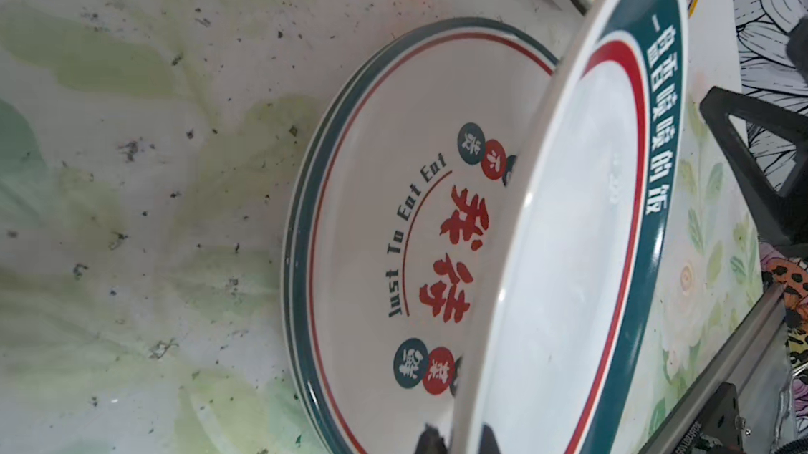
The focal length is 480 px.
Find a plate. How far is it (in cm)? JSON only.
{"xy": [400, 206], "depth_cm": 20.0}
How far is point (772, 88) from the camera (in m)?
0.58
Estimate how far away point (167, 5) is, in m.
0.15
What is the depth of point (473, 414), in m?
0.07
